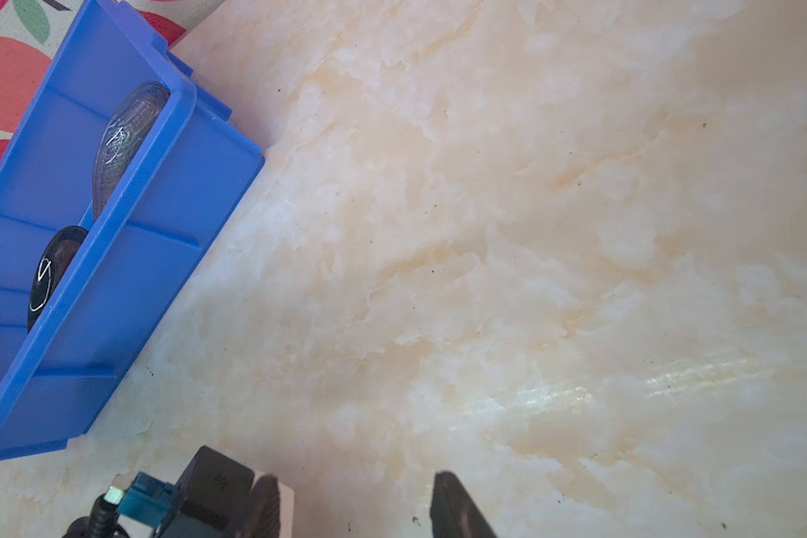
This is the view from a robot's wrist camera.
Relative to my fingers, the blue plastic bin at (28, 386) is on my left.
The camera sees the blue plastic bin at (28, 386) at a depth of 330mm.
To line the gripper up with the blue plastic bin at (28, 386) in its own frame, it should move 266mm to the left and 142mm down.
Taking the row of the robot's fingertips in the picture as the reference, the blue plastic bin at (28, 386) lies above it.
